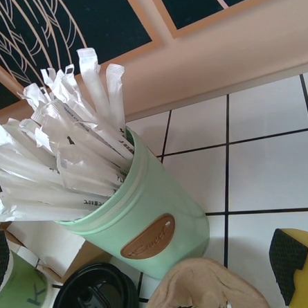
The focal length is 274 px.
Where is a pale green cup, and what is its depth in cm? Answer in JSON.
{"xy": [153, 217], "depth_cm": 23.7}
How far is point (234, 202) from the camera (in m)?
0.314
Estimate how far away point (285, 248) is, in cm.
8.4
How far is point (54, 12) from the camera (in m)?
0.424
